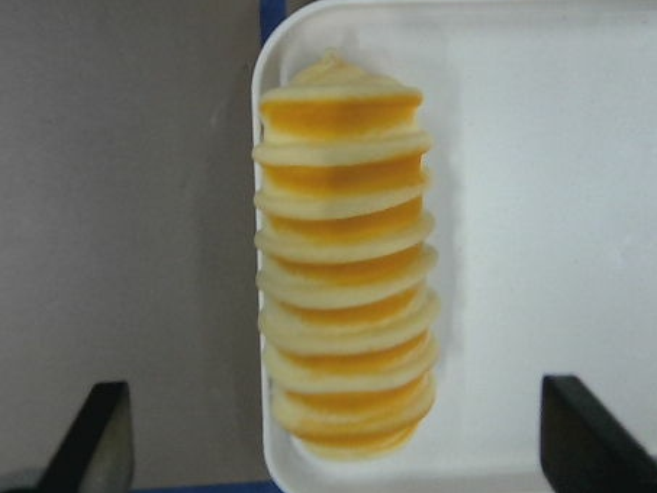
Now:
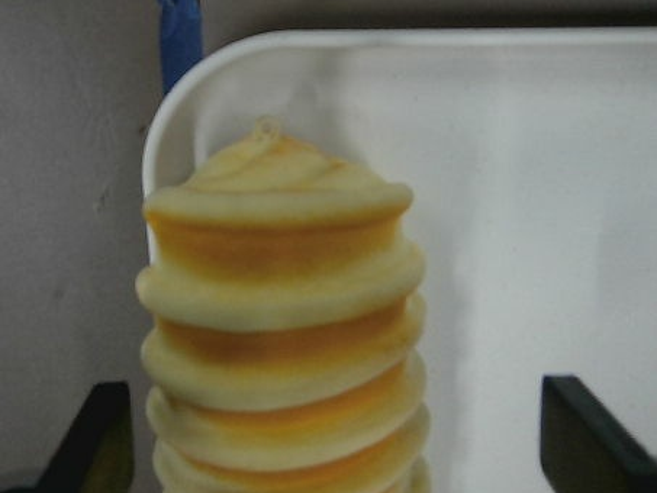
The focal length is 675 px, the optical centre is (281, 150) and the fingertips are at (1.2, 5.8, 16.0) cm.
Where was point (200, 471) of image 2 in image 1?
[293, 275]
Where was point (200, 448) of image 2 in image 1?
[296, 251]
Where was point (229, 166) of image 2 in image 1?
[310, 76]
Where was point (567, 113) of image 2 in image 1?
[517, 48]
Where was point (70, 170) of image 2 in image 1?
[197, 94]
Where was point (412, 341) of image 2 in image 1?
[425, 188]
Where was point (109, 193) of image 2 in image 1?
[222, 112]
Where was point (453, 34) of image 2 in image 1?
out of view
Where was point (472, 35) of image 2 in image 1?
out of view
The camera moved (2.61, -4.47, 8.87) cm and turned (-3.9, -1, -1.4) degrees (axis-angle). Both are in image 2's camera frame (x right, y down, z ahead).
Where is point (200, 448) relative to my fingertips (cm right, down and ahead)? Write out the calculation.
Match in image 1: (296, 251)
Lens distortion: small
Without the rotation = (296, 251) rotated by (3.9, 1, 1.4) degrees = (306, 205)
Disparity in y = 205 − 448 = -243 px
Pixels from centre = 205 − 150 = 55 px
Depth = (focal length × move down − pixels from centre × move ahead) ÷ disparity = (675 × (-4.47) − 55 × 8.87) ÷ (-243) = (-3017.25 − 487.85) ÷ (-243) = -3505.1 ÷ (-243) = 14.4 cm
Right of the camera = (x − centre x) × depth ÷ focal length = (200 − 281) × 14.4 ÷ 675 = -1.7 cm
Down from the camera = (y − centre y) × depth ÷ focal length = (448 − 150) × 14.4 ÷ 675 = 6.4 cm
From the fingertips = (right, down, depth) − fingertips = (-1.7, 6.4, 14.4) − (1.2, 5.8, 16.0) = (-2.9, 0.6, -1.6) cm
Between the fingers? maybe
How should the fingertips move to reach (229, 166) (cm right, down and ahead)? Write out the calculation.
Match in image 1: (310, 76)
Lens distortion: small
Without the rotation = (310, 76) rotated by (3.9, 1, 1.4) degrees = (325, 30)
Disparity in y = 30 − 166 = -136 px
Pixels from centre = 30 − 150 = -120 px
Depth = (focal length × move down − pixels from centre × move ahead) ÷ disparity = (675 × (-4.47) − (-120) × 8.87) ÷ (-136) = (-3017.25 − (-1064.4)) ÷ (-136) = -1952.85 ÷ (-136) = 14.4 cm
Right of the camera = (x − centre x) × depth ÷ focal length = (229 − 281) × 14.4 ÷ 675 = -1.1 cm
Down from the camera = (y − centre y) × depth ÷ focal length = (166 − 150) × 14.4 ÷ 675 = 0.3 cm
From the fingertips = (right, down, depth) − fingertips = (-1.1, 0.3, 14.4) − (1.2, 5.8, 16.0) = (-2.3, -5.5, -1.6) cm
Between the fingers? no
